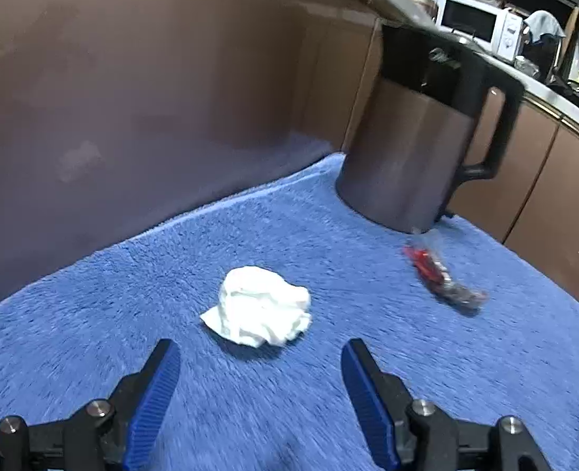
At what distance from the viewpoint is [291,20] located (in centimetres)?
29.2

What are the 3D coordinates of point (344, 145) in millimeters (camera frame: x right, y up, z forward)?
(100, 164, 565)

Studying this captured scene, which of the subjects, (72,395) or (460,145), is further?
(460,145)

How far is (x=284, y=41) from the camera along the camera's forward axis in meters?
0.303

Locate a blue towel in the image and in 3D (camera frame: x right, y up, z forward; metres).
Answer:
(266, 458), at (-0.010, -0.119, 0.143)

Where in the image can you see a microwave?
[476, 18]

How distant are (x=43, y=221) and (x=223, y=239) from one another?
15.9 centimetres

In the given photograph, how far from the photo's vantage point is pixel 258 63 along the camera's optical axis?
0.292 meters

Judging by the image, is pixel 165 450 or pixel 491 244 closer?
pixel 165 450

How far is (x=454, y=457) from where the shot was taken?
54 millimetres

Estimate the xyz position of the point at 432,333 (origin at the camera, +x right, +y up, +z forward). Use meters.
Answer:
(0.125, -0.081, 0.250)

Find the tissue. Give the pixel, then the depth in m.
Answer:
(258, 306), 0.202 m

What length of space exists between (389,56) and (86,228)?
0.355m

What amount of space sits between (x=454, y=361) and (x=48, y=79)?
1.185ft

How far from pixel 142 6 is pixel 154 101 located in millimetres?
80

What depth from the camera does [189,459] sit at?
0.132 metres

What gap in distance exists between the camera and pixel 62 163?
182mm

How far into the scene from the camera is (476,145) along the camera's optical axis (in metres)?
0.912

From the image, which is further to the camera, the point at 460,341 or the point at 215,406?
the point at 460,341

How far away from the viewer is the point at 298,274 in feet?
0.904
